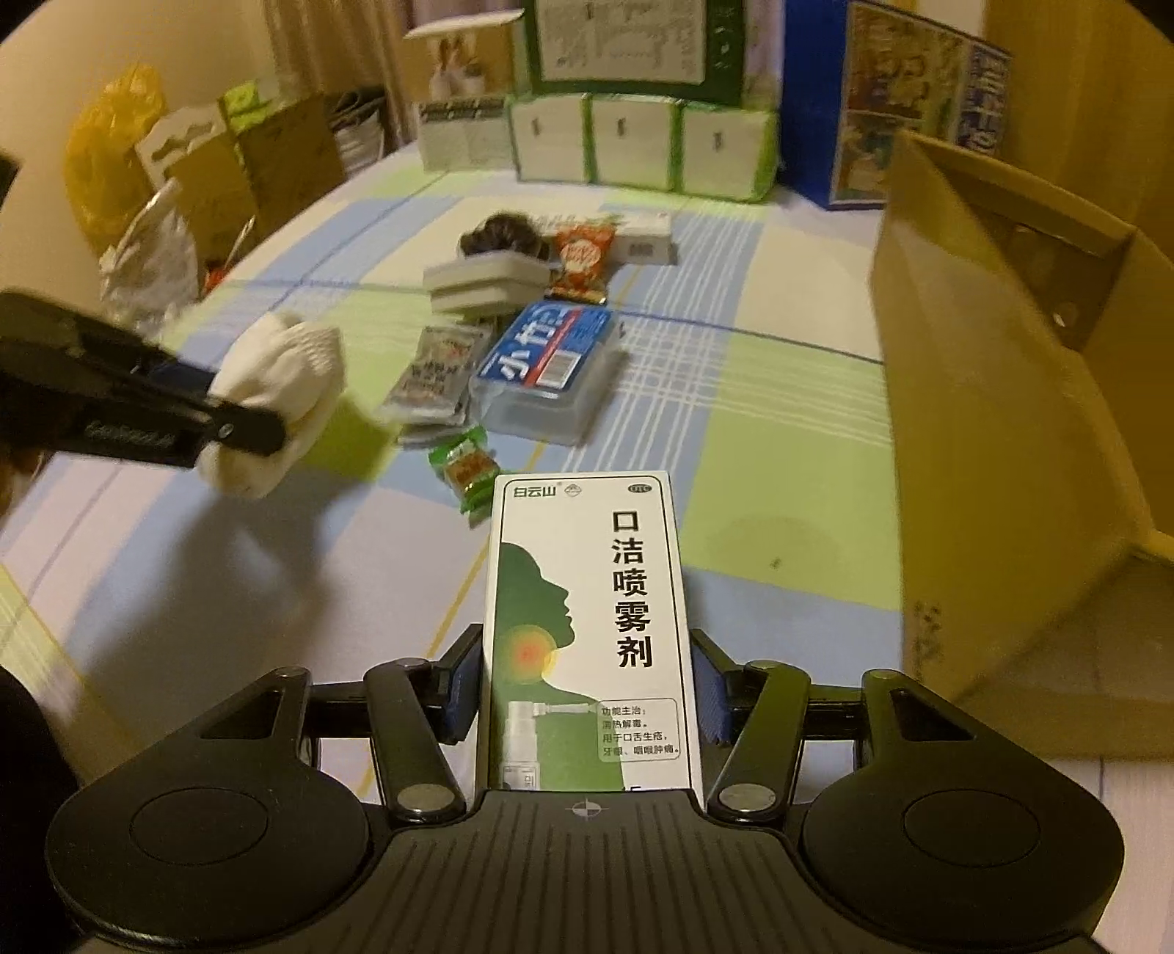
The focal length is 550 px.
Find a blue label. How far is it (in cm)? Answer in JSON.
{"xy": [548, 343], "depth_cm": 26.8}
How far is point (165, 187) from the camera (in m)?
0.74
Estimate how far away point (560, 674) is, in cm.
12.5
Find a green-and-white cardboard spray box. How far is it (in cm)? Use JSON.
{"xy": [588, 664], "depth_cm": 12.6}
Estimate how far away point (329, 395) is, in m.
0.23
